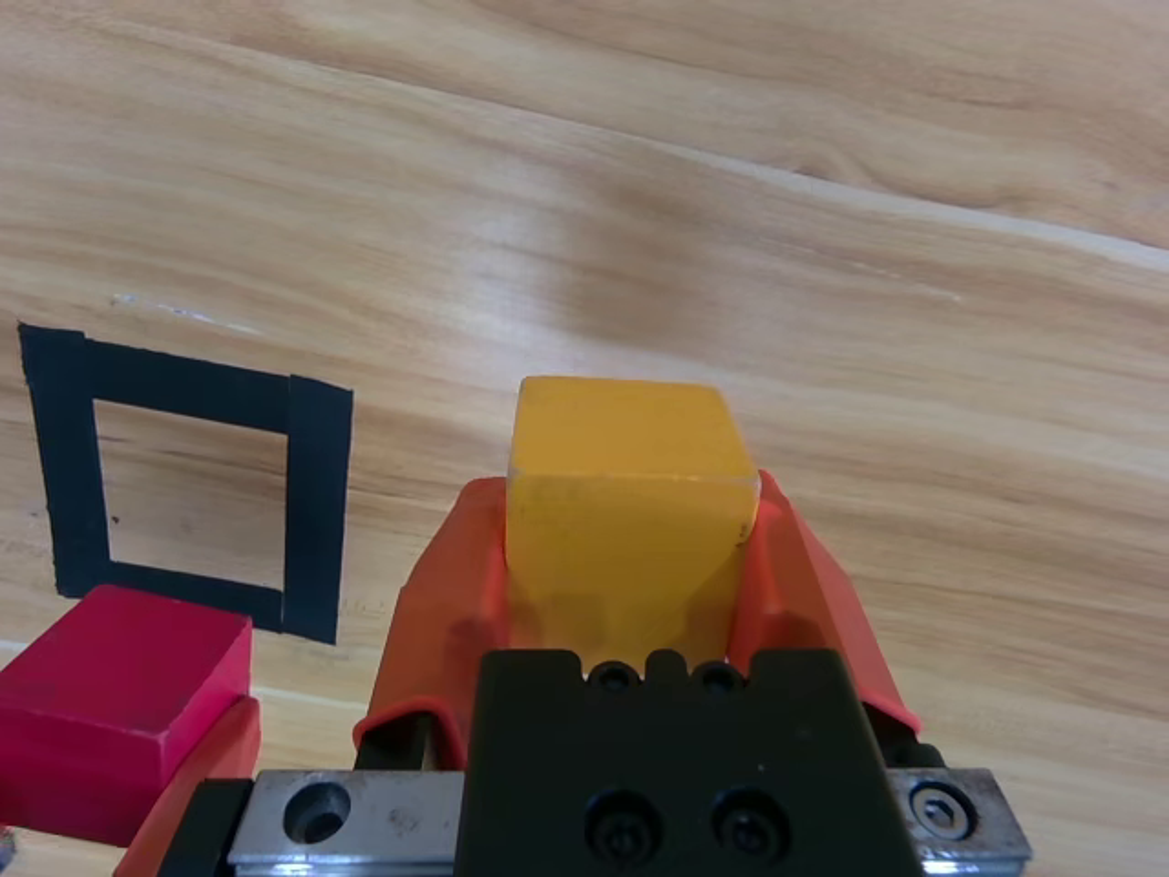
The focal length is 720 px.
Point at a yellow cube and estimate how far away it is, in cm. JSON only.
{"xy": [634, 475], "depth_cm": 11.4}
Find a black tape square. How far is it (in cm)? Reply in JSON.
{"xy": [70, 369], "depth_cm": 22.0}
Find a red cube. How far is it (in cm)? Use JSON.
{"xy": [112, 698], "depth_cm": 15.4}
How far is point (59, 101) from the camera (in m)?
0.187
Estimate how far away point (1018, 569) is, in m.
0.239
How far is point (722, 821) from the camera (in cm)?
6.7
